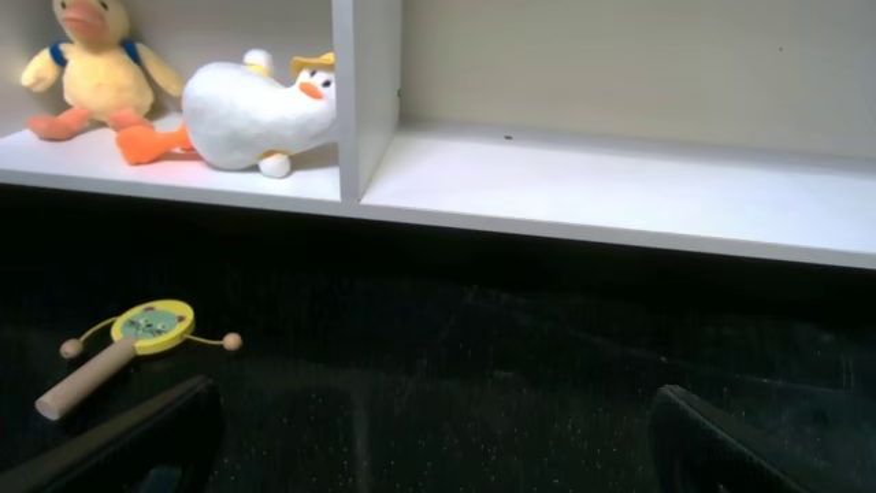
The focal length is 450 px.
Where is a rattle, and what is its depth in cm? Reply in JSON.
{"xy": [151, 329], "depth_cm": 30.3}
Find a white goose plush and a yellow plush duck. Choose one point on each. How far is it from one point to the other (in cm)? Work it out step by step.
White goose plush: at (256, 122), depth ≈ 32.0 cm
Yellow plush duck: at (101, 62), depth ≈ 37.6 cm
Gap across the image ≈ 16.8 cm
Depth gap = 37.6 − 32.0 = 5.6 cm
Total distance = √(gap across the image² + depth gap²) = √(16.8² + 5.6²) = 17.7 cm
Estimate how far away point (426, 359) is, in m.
0.315
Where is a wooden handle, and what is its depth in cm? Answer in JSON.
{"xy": [71, 390], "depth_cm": 25.5}
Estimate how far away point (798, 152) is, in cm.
45.0
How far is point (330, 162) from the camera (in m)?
0.368
